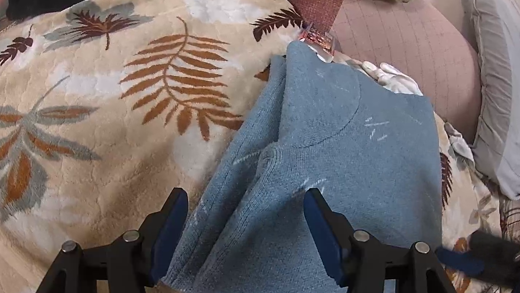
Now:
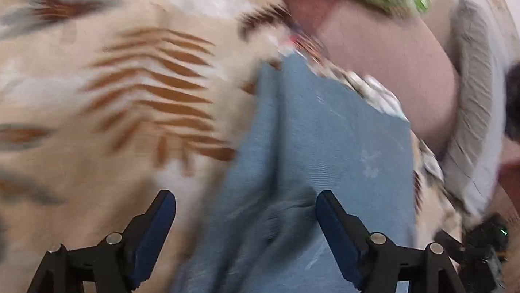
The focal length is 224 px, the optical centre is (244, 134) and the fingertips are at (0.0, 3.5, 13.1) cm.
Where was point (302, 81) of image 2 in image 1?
[302, 61]
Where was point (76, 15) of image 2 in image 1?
[111, 30]
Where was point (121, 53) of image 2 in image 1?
[151, 55]
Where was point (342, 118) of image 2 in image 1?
[346, 92]
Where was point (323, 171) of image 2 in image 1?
[322, 131]
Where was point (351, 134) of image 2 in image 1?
[354, 103]
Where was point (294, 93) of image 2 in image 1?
[293, 68]
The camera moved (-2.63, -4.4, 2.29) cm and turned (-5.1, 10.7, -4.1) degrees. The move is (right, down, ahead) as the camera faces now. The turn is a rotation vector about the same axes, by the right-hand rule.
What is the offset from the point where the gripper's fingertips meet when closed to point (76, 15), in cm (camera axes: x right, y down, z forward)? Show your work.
In image 1: (111, 30)
Lens distortion: large, but it mostly cancels out here
Corrected for the turn = (111, 30) rotated by (5.1, -10.7, 4.1) degrees = (47, -26)
Parallax in y = -26 - 15 = -41 px
Pixels from centre = -26 - 134 = -160 px
Depth = (focal length × move down - pixels from centre × move ahead) / parallax = (224 × (-4.4) - (-160) × 2.29) / (-41) = (-985.6 - (-366.4)) / (-41) = -619.2 / (-41) = 15.1 cm
Right of the camera ≈ -16.6 cm
Down from the camera ≈ -11.8 cm
Offset = (right, down, depth) - fingertips = (-16.6, -11.8, 15.1) - (0.0, 3.5, 13.1) = (-16.6, -15.3, 2.0) cm
Between the fingers? no
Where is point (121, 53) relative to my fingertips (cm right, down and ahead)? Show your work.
In image 1: (151, 55)
Lens distortion: large, but it mostly cancels out here
Corrected for the turn = (151, 55) rotated by (5.1, -10.7, 4.1) degrees = (100, 13)
Parallax in y = 13 - 53 = -40 px
Pixels from centre = 13 - 134 = -121 px
Depth = (focal length × move down - pixels from centre × move ahead) / parallax = (224 × (-4.4) - (-121) × 2.29) / (-40) = (-985.6 - (-277.09)) / (-40) = -708.51 / (-40) = 17.7 cm
Right of the camera ≈ -11.5 cm
Down from the camera ≈ -7.6 cm
Offset = (right, down, depth) - fingertips = (-11.5, -7.6, 17.7) - (0.0, 3.5, 13.1) = (-11.5, -11.1, 4.6) cm
Between the fingers? no
